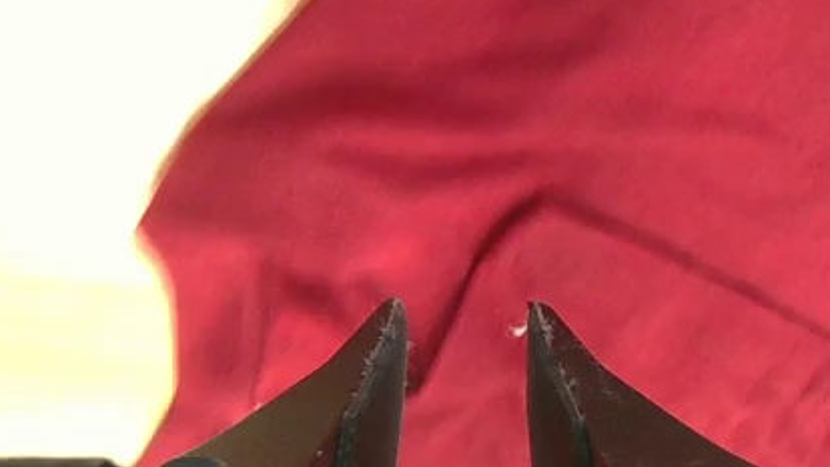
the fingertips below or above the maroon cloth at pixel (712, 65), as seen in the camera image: below
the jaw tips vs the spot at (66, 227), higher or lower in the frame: lower
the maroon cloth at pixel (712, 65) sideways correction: 6 centimetres to the right
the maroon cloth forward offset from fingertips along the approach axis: 8 centimetres
